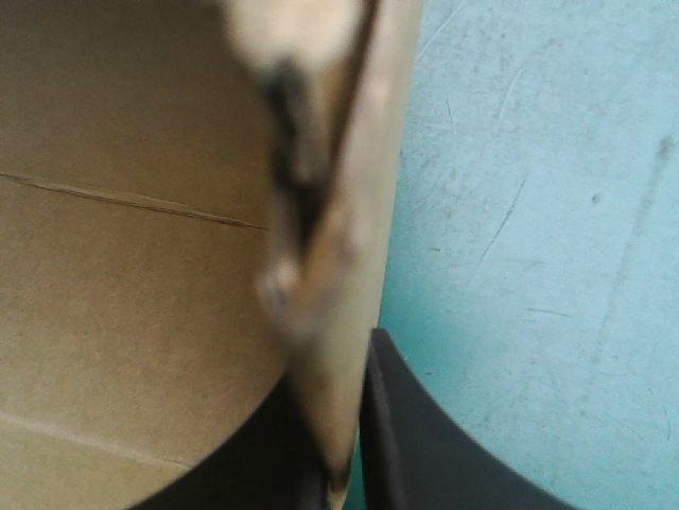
- Which is at a greater distance from the camera, the point at 490,300 or the point at 293,412? Return JSON.
- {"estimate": "point at 490,300"}
- How far away does the point at 500,386 sit from the point where this was shot (millimetres)? Return JSON.
- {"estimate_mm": 232}
- How distant is the point at 497,163 from the point at 435,240 (millimetres)? Return JSON.
- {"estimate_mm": 45}
- Camera distance of the point at 497,163 (millimetres)? Return JSON.
- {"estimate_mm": 241}
- Say the depth of the point at 435,240. Give it in millimetres. Return JSON.
- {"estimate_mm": 241}
- Depth-wise, which is further back, the point at 514,150 or the point at 480,470? Return JSON.
- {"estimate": "point at 514,150"}
- What distance is there between the point at 490,300 and the point at 293,412 (millimetres)? Return JSON.
- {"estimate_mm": 170}
- What is the true 3D distance from the point at 500,386 to the point at 480,470 (millimetres)? Return JSON.
- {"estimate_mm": 177}
